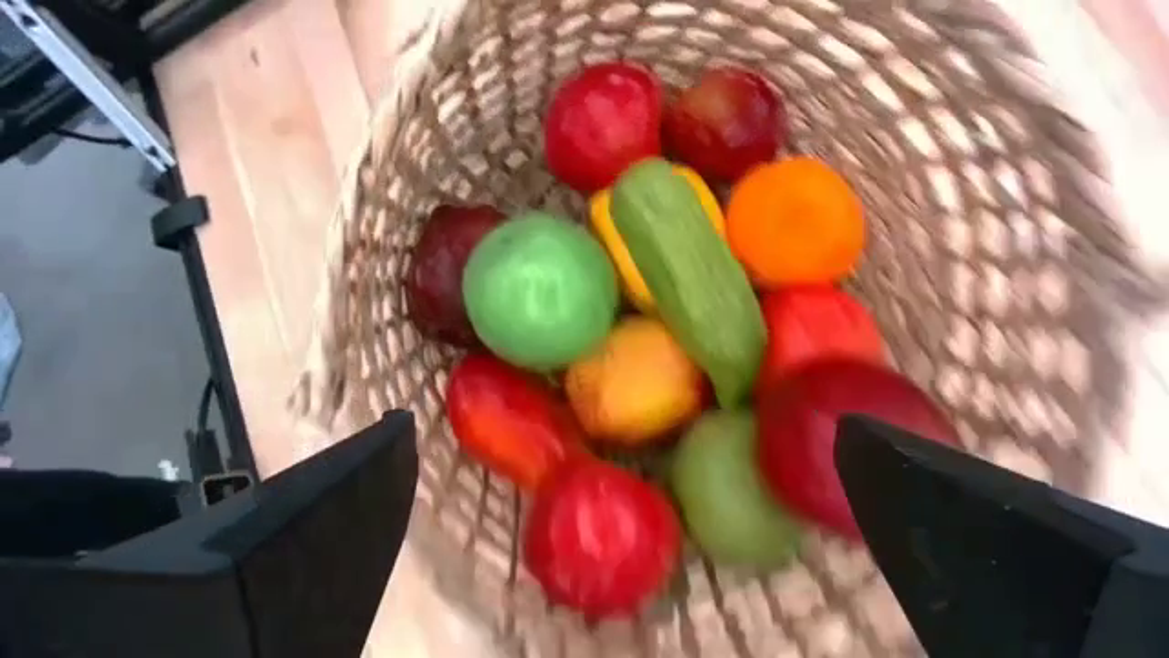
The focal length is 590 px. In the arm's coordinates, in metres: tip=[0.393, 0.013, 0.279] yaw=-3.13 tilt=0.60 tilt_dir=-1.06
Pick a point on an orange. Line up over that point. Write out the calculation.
Orange: at (793, 209)
Spot straight below the gripper: (725, 427)
Offset right in the picture ≈ 0.038 m
Offset up in the picture ≈ 0.113 m
Picture right, in the arm's axes = (cos(yaw), sin(yaw)) = (cos(-3.13), sin(-3.13)) = (-1.000, -0.012)
Picture up, in the arm's axes = (-sin(yaw), cos(yaw)) = (0.012, -1.000)
Move = offset right × picture right + offset up × picture up = 0.038 × (-1.000, -0.012) + 0.113 × (0.012, -1.000) = (-0.037, -0.113) m
Goal = tip + move = (0.393, 0.013) + (-0.037, -0.113) = (0.356, -0.100) m
Distance to move = √((-0.037)² + (-0.113)²) = 0.119 m
Lined up to begin with (within 0.02 m)? 0.119 ≥ 0.02, so no
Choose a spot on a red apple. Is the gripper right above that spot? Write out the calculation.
Red apple: at (724, 117)
Spot straight below the gripper: (725, 427)
Offset right in the picture ≈ 0.005 m
Offset up in the picture ≈ 0.164 m
Picture right, in the arm's axes = (cos(yaw), sin(yaw)) = (cos(-3.13), sin(-3.13)) = (-1.000, -0.012)
Picture up, in the arm's axes = (-sin(yaw), cos(yaw)) = (0.012, -1.000)
Move = offset right × picture right + offset up × picture up = 0.005 × (-1.000, -0.012) + 0.164 × (0.012, -1.000) = (-0.003, -0.164) m
Goal = tip + move = (0.393, 0.013) + (-0.003, -0.164) = (0.390, -0.151) m
Distance to move = √((-0.003)² + (-0.164)²) = 0.164 m
Lined up (within 0.02 m)? 0.164 ≥ 0.02, so no
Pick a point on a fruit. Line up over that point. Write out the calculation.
Fruit: at (603, 121)
Spot straight below the gripper: (725, 427)
Offset right in the picture ≈ -0.060 m
Offset up in the picture ≈ 0.169 m
Picture right, in the arm's axes = (cos(yaw), sin(yaw)) = (cos(-3.13), sin(-3.13)) = (-1.000, -0.012)
Picture up, in the arm's axes = (-sin(yaw), cos(yaw)) = (0.012, -1.000)
Move = offset right × picture right + offset up × picture up = -0.060 × (-1.000, -0.012) + 0.169 × (0.012, -1.000) = (0.062, -0.168) m
Goal = tip + move = (0.393, 0.013) + (0.062, -0.168) = (0.455, -0.155) m
Distance to move = √(0.062² + (-0.168)²) = 0.179 m
Lined up to begin with (within 0.02 m)? 0.179 ≥ 0.02, so no
